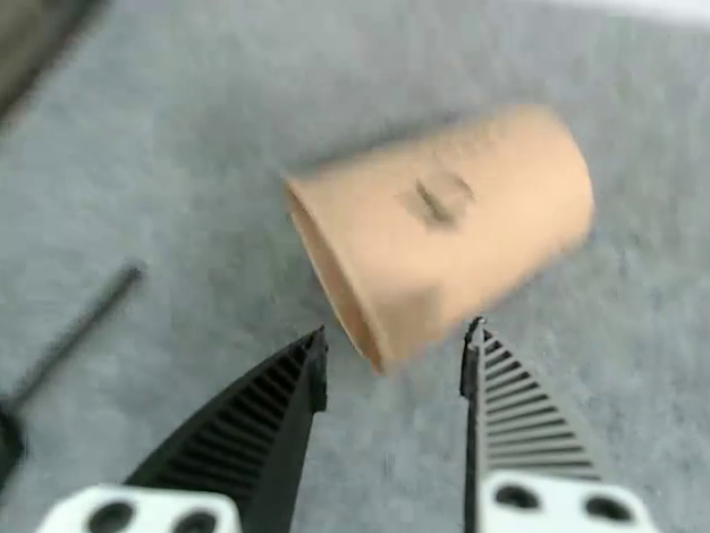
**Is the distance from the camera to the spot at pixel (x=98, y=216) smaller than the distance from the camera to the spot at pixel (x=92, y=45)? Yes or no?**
Yes.

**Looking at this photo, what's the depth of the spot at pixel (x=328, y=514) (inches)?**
7.0 inches.

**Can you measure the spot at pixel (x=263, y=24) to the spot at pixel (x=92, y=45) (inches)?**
4.2 inches.

